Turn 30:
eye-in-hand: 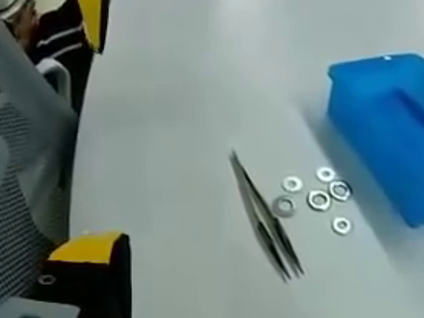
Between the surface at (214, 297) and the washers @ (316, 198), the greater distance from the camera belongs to the washers @ (316, 198).
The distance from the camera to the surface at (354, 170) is 0.262 metres.
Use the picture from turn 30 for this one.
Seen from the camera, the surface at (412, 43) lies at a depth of 0.398 metres.
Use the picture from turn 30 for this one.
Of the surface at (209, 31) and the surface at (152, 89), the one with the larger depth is the surface at (209, 31).
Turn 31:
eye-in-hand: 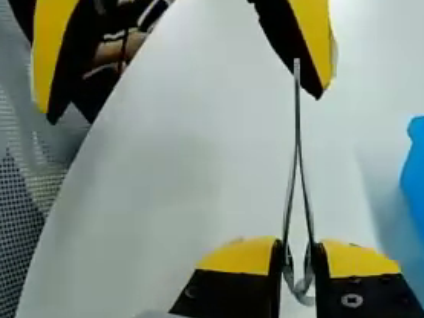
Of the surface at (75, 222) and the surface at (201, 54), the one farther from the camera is the surface at (201, 54).
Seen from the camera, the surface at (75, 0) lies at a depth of 0.099 metres.
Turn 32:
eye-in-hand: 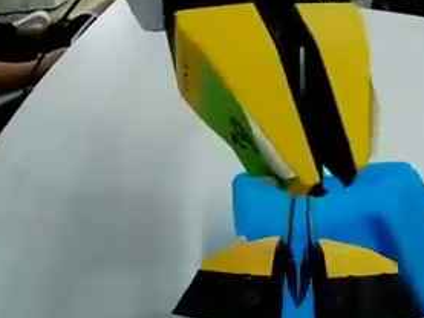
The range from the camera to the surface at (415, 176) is 0.181 metres.
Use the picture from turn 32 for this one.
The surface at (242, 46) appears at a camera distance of 0.069 metres.
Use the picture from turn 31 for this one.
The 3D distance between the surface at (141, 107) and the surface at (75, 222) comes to 0.129 metres.
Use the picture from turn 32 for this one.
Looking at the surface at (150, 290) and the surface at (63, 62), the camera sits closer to the surface at (150, 290).
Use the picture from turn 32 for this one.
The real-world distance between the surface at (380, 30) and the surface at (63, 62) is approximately 0.546 metres.
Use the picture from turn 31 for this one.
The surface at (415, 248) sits 0.167 metres from the camera.
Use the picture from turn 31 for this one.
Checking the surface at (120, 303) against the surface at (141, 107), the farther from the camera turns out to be the surface at (141, 107).
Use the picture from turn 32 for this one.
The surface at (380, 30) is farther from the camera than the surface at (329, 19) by 0.431 metres.
